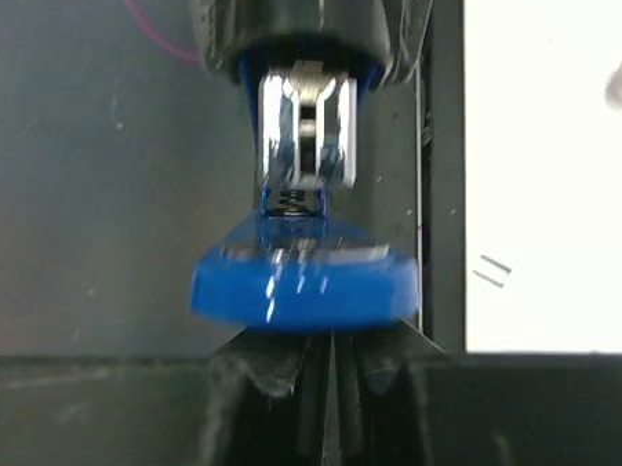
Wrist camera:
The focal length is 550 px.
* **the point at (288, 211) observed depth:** 9.5 cm.
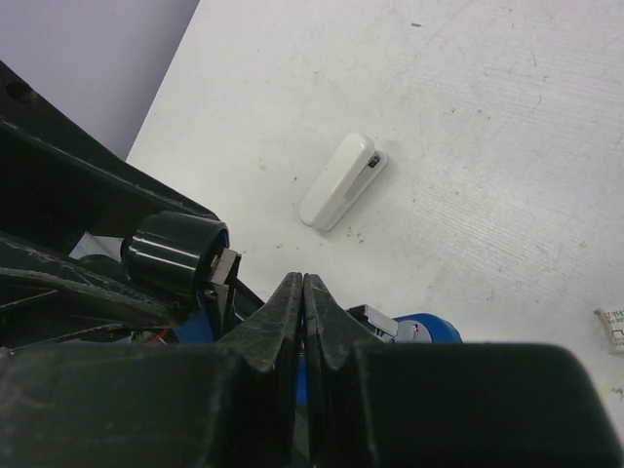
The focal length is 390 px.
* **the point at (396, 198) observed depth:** 37.7 cm.
